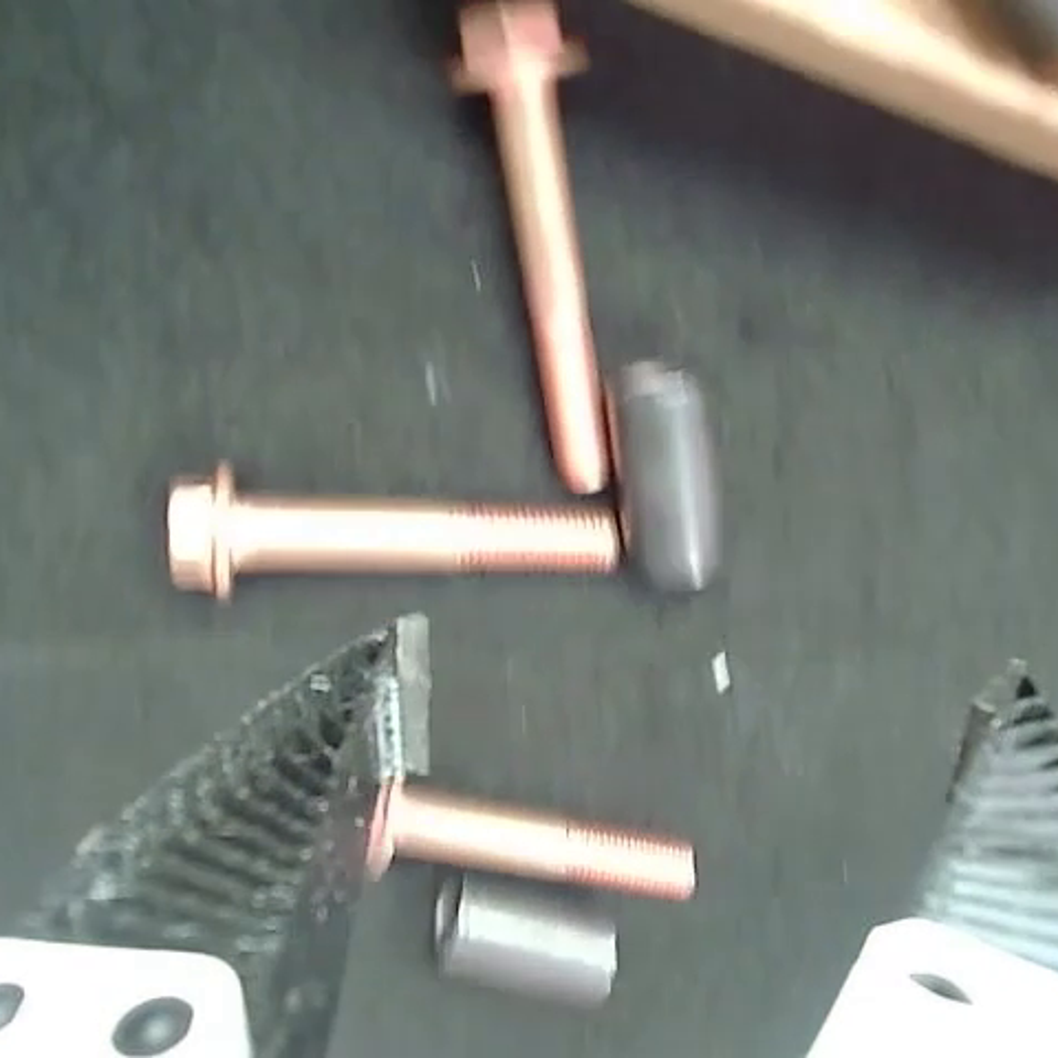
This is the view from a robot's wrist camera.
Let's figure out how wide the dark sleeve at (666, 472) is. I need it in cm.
1.4 centimetres

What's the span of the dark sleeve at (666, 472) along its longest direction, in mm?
35 millimetres

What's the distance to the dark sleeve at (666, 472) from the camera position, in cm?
14.9 centimetres

